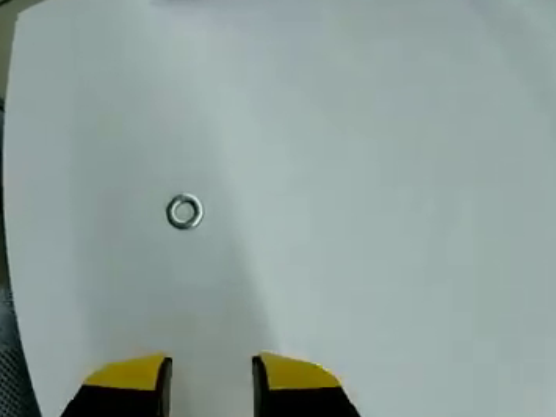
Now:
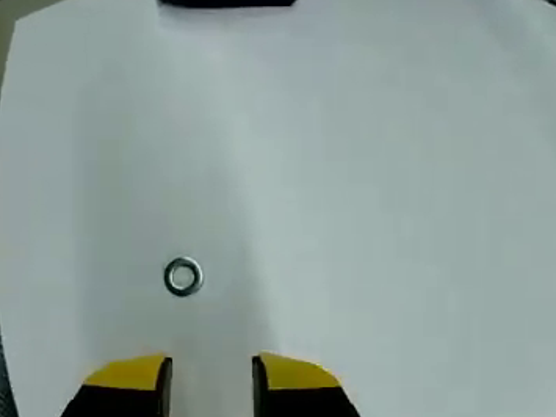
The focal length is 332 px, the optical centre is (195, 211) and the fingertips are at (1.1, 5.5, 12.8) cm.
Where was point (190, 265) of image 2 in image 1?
[190, 201]
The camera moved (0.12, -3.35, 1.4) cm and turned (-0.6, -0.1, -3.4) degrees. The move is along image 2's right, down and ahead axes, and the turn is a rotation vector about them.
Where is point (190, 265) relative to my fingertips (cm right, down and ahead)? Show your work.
Same point in image 1: (190, 201)
Lens distortion: small
Without the rotation = (190, 201) rotated by (0.6, 0.1, 3.4) degrees = (191, 197)
Shift in y = 197 - 265 = -68 px
Pixels from centre = 197 - 211 = -14 px
Depth = (focal length * move down - pixels from centre * move ahead) / shift = (332 * (-3.35) - (-14) * 1.4) / (-68) = (-1112.2 - (-19.6)) / (-68) = -1092.6 / (-68) = 16.1 cm
Right of the camera = (x - centre x) * depth / focal length = (190 - 195) * 16.1 / 332 = -0.2 cm
Down from the camera = (y - centre y) * depth / focal length = (265 - 211) * 16.1 / 332 = 2.6 cm
Offset = (right, down, depth) - fingertips = (-0.2, 2.6, 16.1) - (1.1, 5.5, 12.8) = (-1.3, -2.9, 3.3) cm
Between the fingers? no
